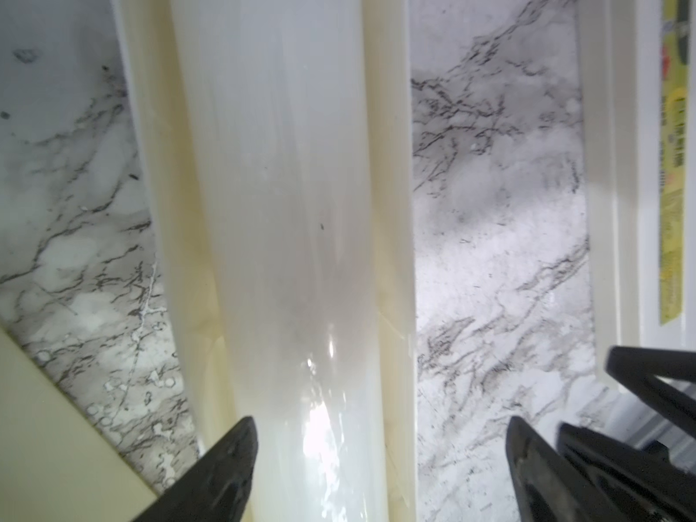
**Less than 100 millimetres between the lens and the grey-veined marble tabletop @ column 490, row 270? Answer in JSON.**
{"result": false}

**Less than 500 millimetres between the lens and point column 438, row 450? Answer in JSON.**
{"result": true}

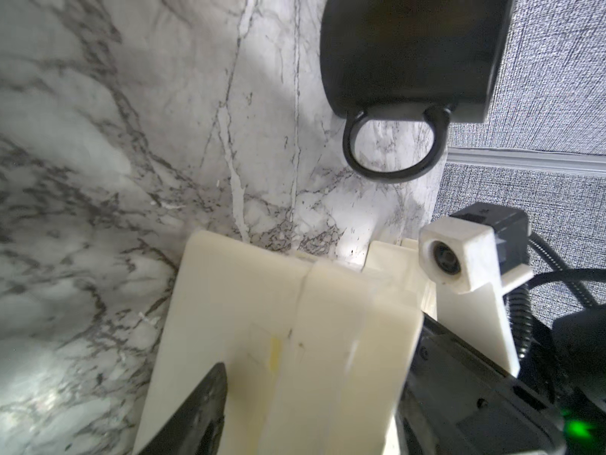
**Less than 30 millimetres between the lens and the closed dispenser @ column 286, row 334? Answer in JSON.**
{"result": false}

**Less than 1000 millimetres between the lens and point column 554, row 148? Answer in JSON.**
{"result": true}

